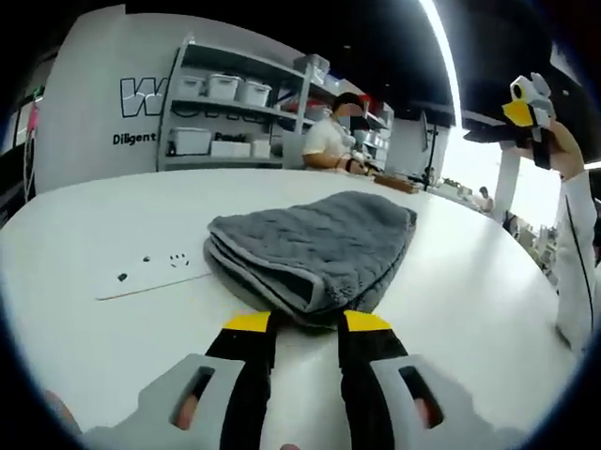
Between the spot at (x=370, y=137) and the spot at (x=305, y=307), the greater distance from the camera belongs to the spot at (x=370, y=137).
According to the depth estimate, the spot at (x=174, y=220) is 0.232 meters from the camera.
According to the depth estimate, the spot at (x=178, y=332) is 0.091 meters from the camera.
